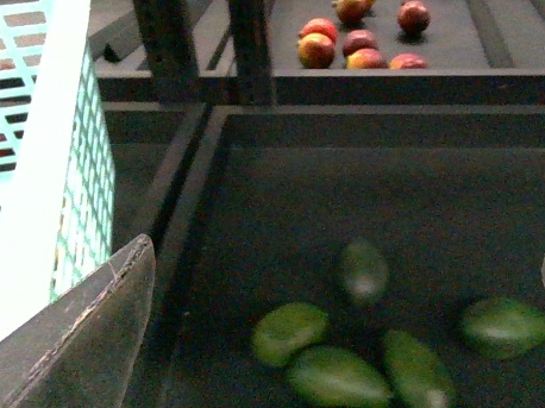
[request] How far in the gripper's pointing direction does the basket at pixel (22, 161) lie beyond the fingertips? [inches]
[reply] The remaining forward travel before the fingers are even with the basket at pixel (22, 161) is 3.4in.
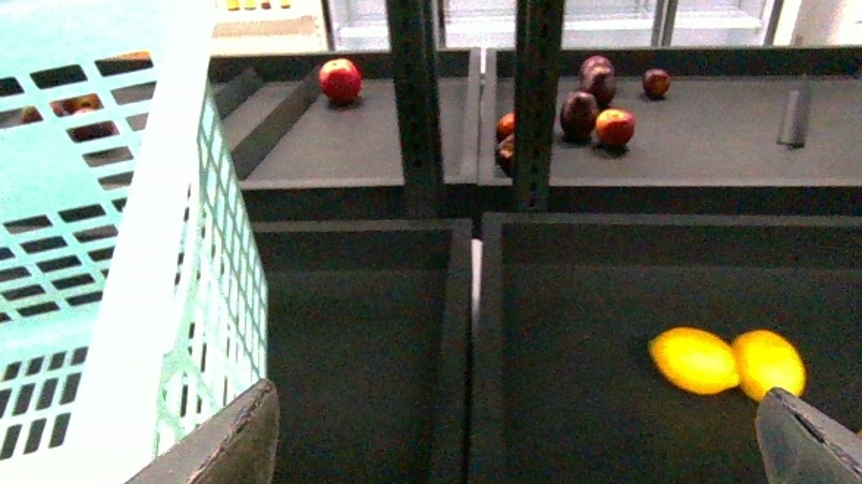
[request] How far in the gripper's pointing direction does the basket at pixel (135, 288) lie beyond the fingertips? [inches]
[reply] The remaining forward travel before the fingers are even with the basket at pixel (135, 288) is 2.7in.
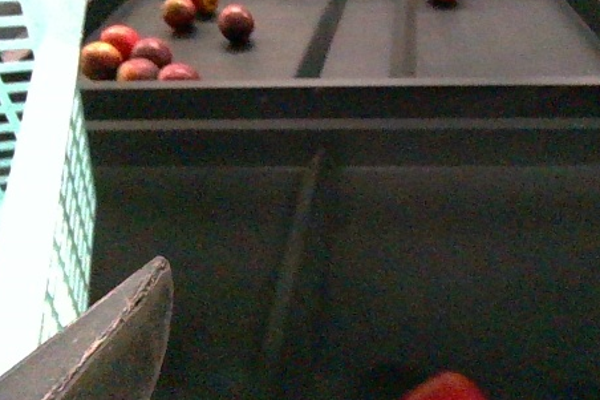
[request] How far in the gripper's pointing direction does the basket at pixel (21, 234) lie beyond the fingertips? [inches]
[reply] The remaining forward travel before the fingers are even with the basket at pixel (21, 234) is 2.9in.
